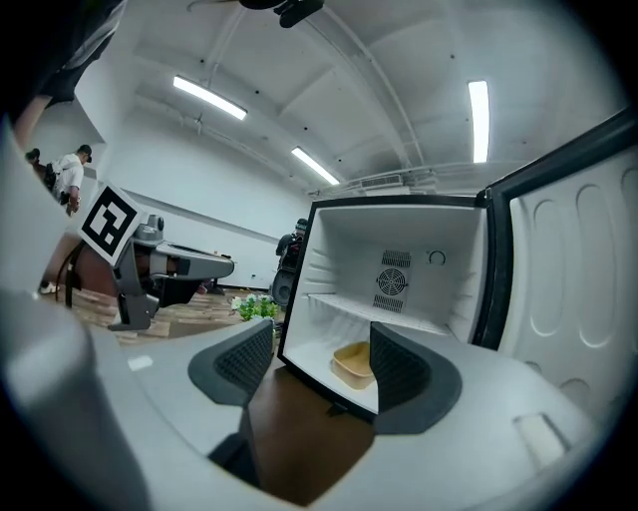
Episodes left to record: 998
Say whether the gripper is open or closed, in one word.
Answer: Open
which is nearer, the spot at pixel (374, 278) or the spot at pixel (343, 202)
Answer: spot at pixel (343, 202)
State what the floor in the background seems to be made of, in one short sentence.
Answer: The floor seems to be made of wood or wood-look planks.
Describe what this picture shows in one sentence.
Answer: A gripper with dark textured fingertips reaches toward an open mini fridge holding a tan container, in a white-walled room with other robotic equipment and people in the background.
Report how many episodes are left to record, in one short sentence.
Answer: There are 998 episodes left to record.
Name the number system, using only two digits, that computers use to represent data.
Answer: Binary
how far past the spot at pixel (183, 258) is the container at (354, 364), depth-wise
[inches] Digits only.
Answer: 8.1
